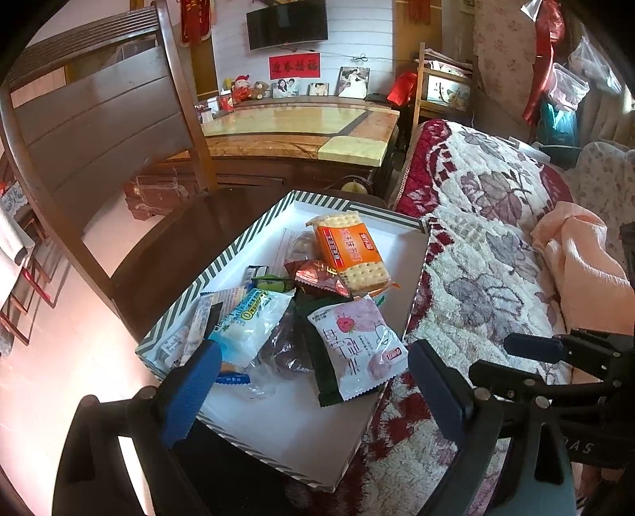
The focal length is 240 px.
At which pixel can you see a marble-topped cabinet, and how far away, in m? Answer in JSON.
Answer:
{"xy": [298, 127], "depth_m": 0.756}

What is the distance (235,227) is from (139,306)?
202 millimetres

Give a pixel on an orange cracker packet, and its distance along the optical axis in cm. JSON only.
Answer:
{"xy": [349, 254], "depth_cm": 25.1}

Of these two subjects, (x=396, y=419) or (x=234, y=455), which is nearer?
(x=234, y=455)

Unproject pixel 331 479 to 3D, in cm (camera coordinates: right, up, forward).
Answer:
(1.4, -16.8, 14.6)

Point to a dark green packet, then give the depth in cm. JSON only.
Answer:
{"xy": [317, 357], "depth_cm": 20.1}

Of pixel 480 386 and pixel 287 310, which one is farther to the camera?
pixel 287 310

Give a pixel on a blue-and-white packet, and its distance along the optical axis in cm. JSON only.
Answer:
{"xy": [249, 317], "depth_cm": 17.5}

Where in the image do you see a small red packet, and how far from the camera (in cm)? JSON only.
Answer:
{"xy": [317, 278], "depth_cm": 21.1}

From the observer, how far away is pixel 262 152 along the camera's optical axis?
2.056 feet

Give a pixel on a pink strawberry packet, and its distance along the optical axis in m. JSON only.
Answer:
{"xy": [357, 349], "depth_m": 0.177}

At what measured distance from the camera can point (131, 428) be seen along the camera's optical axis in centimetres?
4.7

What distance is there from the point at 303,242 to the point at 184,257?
20.1 centimetres

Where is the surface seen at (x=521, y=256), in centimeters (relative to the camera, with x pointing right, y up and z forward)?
(39.5, 3.3, 33.8)

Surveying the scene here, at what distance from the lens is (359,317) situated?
0.193m

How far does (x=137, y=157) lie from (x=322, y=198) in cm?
34.5

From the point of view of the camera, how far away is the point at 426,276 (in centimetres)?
30.5

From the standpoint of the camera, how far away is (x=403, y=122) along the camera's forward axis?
1.260 meters

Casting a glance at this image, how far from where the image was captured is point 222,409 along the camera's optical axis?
0.188 meters

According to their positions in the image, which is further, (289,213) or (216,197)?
(216,197)

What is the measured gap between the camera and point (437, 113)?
3.582 ft

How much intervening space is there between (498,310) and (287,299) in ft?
0.887

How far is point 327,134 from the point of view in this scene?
0.669 metres
